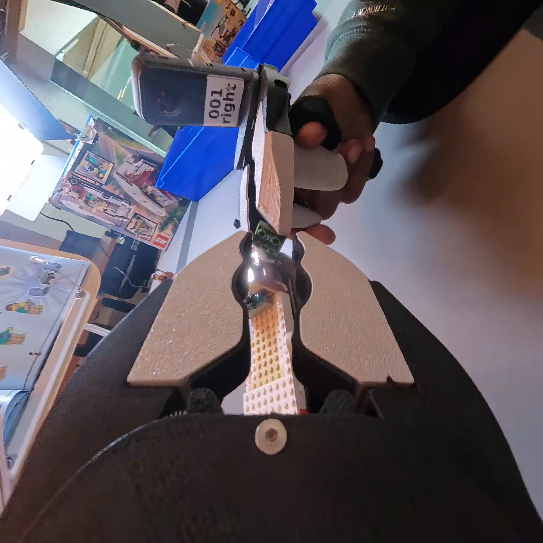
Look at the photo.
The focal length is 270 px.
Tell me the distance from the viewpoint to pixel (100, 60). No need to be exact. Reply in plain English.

The depth is 441 cm.

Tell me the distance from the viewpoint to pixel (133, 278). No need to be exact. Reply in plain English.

The depth is 227 cm.

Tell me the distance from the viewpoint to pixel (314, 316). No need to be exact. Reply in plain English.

The depth is 8 cm.

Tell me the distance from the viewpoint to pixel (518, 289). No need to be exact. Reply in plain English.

The depth is 15 cm.

